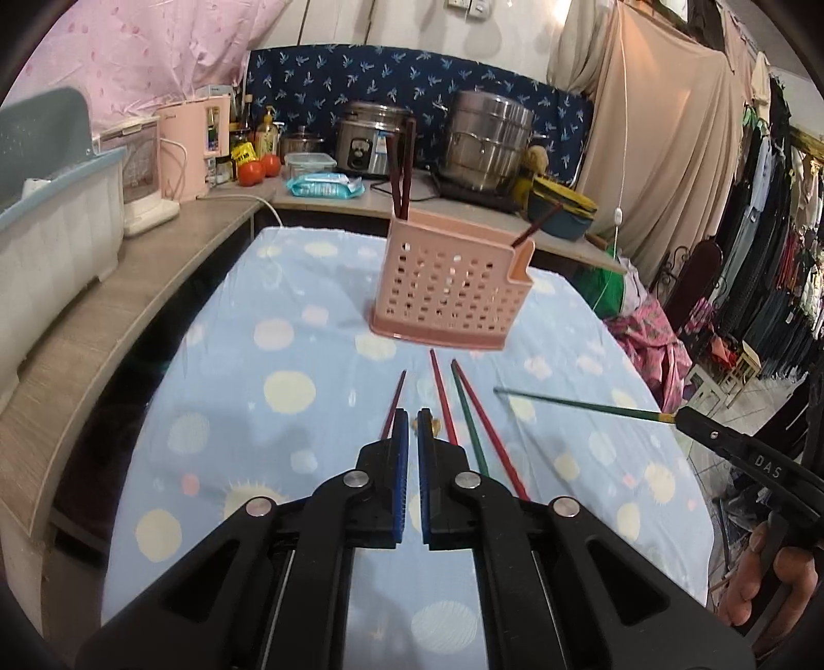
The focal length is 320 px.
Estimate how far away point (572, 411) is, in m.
0.35
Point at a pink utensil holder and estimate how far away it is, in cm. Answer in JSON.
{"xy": [456, 284], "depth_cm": 35.1}
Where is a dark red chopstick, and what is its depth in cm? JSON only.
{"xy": [484, 419], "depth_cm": 32.0}
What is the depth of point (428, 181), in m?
1.07
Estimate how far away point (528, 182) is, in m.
1.00
